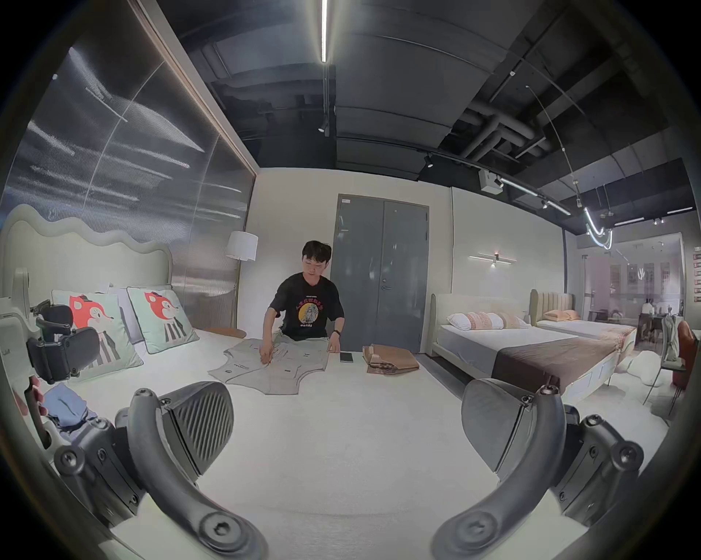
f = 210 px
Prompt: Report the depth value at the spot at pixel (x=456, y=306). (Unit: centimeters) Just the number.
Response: 281.5

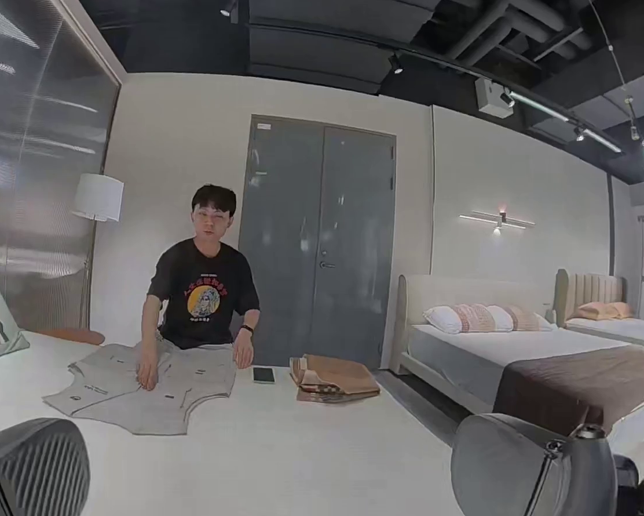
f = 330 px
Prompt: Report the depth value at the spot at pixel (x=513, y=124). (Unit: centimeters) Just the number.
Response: 365.3

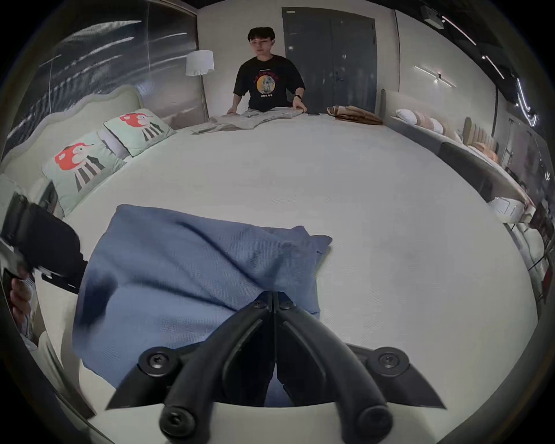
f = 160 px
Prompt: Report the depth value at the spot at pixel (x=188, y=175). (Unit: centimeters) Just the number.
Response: 30.5

